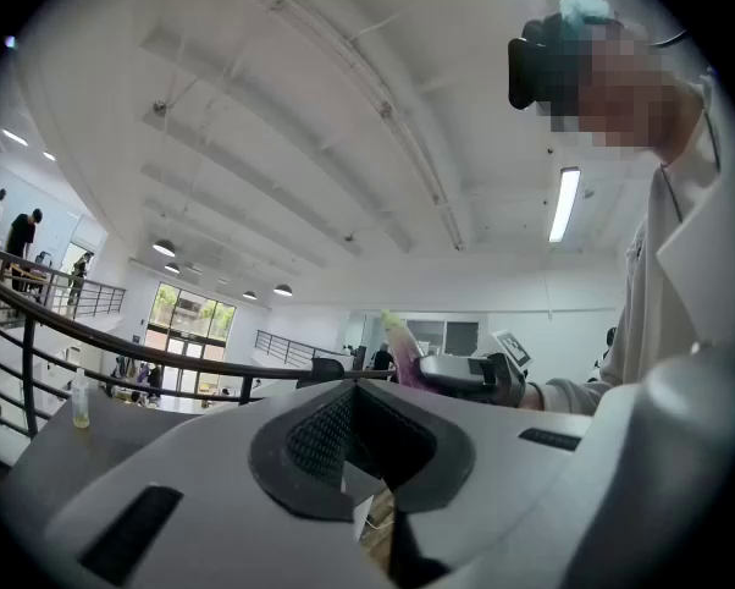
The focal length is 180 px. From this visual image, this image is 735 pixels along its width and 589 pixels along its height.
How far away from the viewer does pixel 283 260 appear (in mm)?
5446

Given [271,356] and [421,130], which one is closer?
[421,130]

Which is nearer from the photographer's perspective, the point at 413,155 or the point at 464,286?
the point at 413,155

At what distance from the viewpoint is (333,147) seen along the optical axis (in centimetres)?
205.1

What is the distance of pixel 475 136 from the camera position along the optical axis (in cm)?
144.9

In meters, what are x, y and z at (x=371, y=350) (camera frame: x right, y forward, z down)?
(0.135, 5.428, 1.679)

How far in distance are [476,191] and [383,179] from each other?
1347 mm

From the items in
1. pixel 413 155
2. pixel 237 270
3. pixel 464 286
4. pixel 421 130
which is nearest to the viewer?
pixel 421 130

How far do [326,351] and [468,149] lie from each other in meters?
5.066

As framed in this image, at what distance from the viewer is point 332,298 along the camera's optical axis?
512.8 cm

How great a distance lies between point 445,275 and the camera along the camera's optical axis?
3487mm

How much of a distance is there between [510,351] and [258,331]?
834.3 centimetres

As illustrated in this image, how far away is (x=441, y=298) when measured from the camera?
3394 mm

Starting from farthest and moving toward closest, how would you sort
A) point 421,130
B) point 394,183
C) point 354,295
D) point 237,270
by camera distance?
point 237,270
point 354,295
point 394,183
point 421,130

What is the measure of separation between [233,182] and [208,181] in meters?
0.624

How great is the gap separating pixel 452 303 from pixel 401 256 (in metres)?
1.694

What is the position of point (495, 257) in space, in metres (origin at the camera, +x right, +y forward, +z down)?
(2.358, 2.993, -0.666)

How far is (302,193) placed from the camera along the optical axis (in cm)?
306.7

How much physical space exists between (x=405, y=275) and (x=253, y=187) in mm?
3670

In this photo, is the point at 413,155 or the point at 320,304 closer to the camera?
the point at 413,155

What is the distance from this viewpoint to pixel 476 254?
10.544ft

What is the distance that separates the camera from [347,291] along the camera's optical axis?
4902 millimetres

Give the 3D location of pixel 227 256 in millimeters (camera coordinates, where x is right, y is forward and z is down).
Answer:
(-4677, 5131, -1266)
